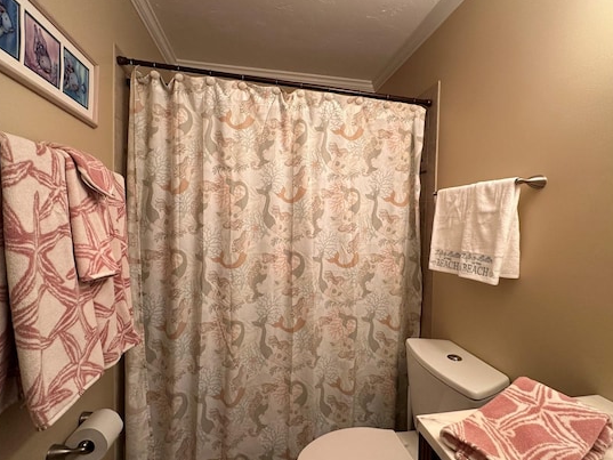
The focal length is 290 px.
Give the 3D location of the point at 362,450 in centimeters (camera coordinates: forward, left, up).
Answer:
(118, -23, -90)

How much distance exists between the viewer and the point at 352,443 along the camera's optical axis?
1213 mm

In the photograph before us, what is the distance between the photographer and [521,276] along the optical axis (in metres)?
1.03

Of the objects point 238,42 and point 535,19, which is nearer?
point 535,19

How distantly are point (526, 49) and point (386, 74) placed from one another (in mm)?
1123

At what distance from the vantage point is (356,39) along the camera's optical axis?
1693 millimetres

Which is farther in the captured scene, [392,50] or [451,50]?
[392,50]

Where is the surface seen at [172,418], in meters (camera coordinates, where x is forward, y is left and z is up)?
(1.34, 0.61, -0.87)

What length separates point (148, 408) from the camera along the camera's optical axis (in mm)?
1331

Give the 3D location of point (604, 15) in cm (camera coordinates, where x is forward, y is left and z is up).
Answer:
(79, -83, 60)

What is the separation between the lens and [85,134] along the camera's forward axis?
1.02 m

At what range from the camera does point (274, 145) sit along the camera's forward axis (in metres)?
1.40

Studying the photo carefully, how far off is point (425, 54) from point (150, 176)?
1.58m

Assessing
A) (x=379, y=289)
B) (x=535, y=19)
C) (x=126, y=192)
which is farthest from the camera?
(x=379, y=289)

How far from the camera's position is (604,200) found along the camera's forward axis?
0.78 m

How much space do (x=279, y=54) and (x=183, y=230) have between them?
1321 mm

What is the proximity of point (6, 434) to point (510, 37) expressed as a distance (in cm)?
195

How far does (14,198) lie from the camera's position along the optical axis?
1.84ft

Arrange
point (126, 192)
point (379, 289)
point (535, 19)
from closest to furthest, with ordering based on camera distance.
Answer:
point (535, 19), point (126, 192), point (379, 289)

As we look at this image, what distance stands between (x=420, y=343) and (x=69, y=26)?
1.76 m

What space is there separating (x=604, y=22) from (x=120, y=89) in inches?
67.4

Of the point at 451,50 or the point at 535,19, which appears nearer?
the point at 535,19

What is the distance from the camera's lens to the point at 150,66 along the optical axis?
4.22 feet
